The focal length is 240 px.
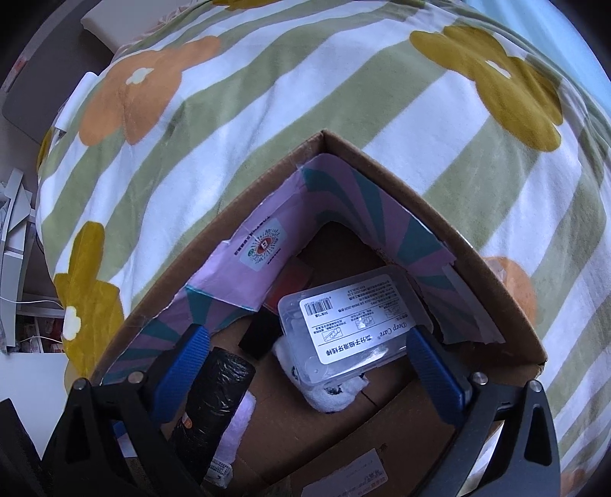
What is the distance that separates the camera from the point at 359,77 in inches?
7.34

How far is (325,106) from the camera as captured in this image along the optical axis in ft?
0.64

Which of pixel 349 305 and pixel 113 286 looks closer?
pixel 349 305

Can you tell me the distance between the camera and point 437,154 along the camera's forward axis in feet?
0.55

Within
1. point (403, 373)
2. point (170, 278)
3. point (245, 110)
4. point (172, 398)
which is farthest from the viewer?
point (245, 110)

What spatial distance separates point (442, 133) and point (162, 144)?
30.8cm

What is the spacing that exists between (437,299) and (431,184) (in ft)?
0.33

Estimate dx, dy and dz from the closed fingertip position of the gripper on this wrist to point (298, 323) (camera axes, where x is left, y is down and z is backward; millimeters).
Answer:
(6, 0, -2)

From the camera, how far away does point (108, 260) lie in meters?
0.23

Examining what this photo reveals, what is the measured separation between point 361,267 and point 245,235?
96 mm

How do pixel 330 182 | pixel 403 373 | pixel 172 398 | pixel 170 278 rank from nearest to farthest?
pixel 172 398 → pixel 170 278 → pixel 330 182 → pixel 403 373

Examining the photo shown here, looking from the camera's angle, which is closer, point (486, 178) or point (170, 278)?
point (170, 278)

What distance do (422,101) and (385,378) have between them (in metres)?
0.25

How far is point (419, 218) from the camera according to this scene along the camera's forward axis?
89 mm

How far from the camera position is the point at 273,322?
0.16 meters

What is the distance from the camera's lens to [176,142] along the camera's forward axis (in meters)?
0.21

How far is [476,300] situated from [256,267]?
123 millimetres

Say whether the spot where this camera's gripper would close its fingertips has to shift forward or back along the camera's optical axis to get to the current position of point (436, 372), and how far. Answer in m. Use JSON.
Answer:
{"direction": "back", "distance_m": 0.055}

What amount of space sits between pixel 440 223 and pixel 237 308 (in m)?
0.13

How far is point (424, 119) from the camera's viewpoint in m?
0.17

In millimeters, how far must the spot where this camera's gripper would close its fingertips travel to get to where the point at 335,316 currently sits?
17

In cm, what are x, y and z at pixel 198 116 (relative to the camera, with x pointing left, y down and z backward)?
(12.2, -16.4, -20.8)

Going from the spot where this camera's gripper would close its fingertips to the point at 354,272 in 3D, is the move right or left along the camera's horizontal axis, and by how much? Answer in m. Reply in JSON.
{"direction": "right", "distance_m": 0.036}

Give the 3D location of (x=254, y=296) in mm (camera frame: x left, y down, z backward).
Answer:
(35, 24, -157)

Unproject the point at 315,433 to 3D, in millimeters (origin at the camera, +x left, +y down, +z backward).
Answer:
(-8, 148, -159)

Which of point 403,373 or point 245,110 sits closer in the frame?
point 403,373

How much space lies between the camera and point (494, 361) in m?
0.09
